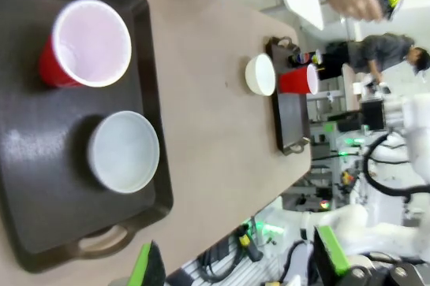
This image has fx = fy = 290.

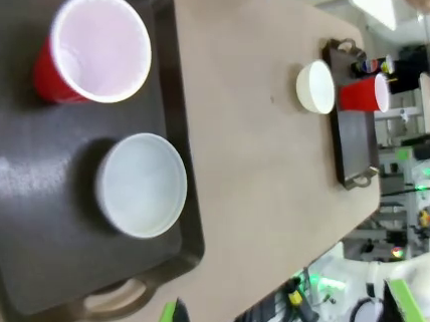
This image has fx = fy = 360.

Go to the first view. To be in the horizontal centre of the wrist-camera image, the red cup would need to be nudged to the left.
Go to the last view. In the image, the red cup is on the right.
